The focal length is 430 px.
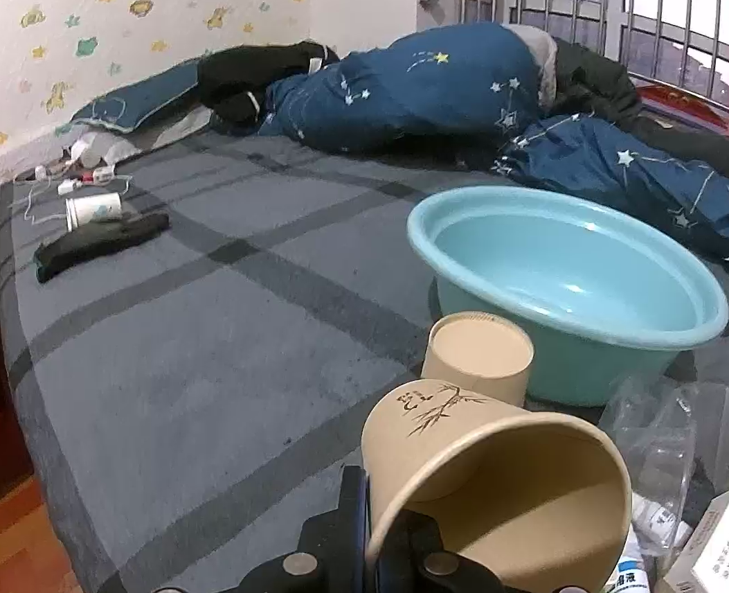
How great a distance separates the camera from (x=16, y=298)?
0.46 meters

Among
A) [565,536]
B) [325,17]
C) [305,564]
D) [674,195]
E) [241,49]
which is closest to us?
[305,564]

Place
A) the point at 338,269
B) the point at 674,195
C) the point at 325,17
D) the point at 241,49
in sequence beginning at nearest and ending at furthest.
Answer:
the point at 338,269, the point at 674,195, the point at 241,49, the point at 325,17

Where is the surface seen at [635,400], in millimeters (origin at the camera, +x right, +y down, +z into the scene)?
(164, 55, 212)

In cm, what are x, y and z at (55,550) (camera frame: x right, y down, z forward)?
(-74.4, 55.8, 67.1)

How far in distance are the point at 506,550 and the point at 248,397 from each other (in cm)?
22.0

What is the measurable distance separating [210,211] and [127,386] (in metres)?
0.41

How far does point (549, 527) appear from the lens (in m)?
0.10

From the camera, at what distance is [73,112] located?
1.23m

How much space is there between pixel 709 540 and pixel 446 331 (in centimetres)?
17.4

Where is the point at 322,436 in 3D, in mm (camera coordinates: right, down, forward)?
(-27, 89, 260)

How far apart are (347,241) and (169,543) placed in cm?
39.4

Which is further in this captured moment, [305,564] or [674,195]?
[674,195]

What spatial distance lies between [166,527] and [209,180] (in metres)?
0.74

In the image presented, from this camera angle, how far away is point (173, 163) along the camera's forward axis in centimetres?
97.9

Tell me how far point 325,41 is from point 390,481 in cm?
214.2

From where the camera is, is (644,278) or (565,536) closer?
(565,536)

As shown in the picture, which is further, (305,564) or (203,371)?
(203,371)

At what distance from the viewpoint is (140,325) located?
37.2 centimetres

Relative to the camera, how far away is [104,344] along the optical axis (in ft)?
1.14

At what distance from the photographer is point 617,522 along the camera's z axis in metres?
0.08

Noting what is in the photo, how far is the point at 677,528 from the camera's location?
170 mm

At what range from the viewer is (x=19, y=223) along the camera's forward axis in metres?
0.73
